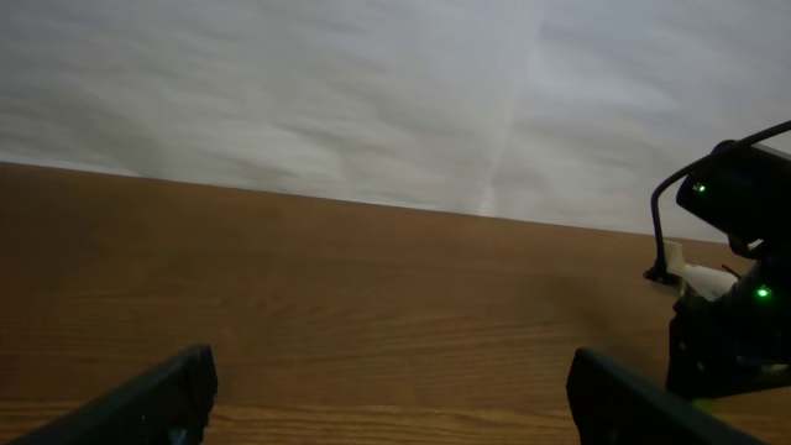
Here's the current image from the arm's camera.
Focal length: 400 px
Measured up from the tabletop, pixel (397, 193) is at two centimetres.
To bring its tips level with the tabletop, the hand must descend twenty-one centimetres.
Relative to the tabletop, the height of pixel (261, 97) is fifteen centimetres.
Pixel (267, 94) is fifteen centimetres above the tabletop.
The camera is twenty-nine centimetres above the tabletop.
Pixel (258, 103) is fourteen centimetres above the tabletop.
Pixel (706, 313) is eleven centimetres above the tabletop.
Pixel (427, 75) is twenty-two centimetres above the tabletop.
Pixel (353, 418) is zero centimetres above the tabletop.
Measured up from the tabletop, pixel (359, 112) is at fifteen centimetres.
